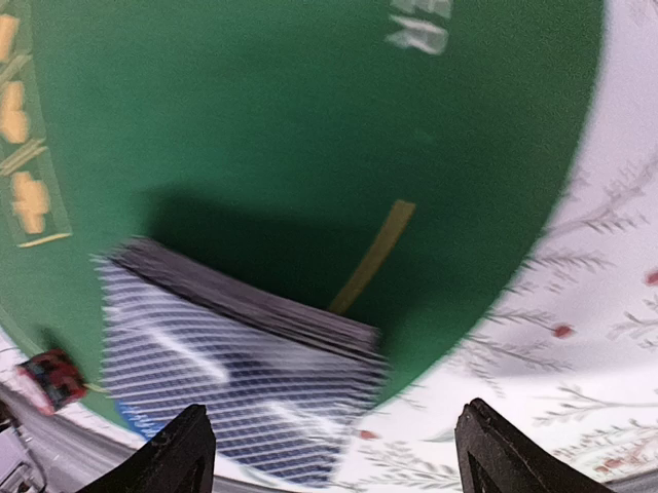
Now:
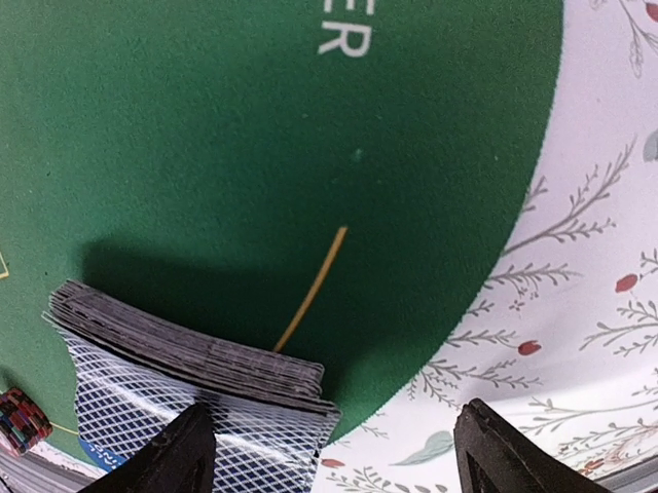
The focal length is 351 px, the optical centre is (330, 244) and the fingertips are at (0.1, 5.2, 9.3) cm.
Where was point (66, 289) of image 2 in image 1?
[131, 242]
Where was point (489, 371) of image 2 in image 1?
[525, 351]
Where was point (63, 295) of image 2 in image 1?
[126, 252]
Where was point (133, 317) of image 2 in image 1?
[198, 274]
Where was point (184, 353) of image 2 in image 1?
[243, 306]
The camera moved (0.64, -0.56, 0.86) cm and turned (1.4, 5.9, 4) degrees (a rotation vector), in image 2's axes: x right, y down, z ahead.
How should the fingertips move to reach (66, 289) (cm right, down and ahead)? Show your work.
In image 1: (131, 242)
Lens distortion: too large to triangulate
Estimated depth ≈ 8.3 cm
Right of the camera ≈ -7.8 cm
Down from the camera ≈ 1.3 cm
Offset = (right, down, depth) − fingertips = (-7.8, 1.3, 8.3) − (0.1, 5.2, 9.3) = (-7.9, -3.9, -1.0) cm
Is that point where the fingertips would close? no
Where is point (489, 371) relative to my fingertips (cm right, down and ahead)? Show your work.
In image 1: (525, 351)
Lens distortion: too large to triangulate
Estimated depth ≈ 9.2 cm
Right of the camera ≈ 4.7 cm
Down from the camera ≈ 3.8 cm
Offset = (right, down, depth) − fingertips = (4.7, 3.8, 9.2) − (0.1, 5.2, 9.3) = (4.6, -1.4, -0.1) cm
Is that point where the fingertips would close? maybe
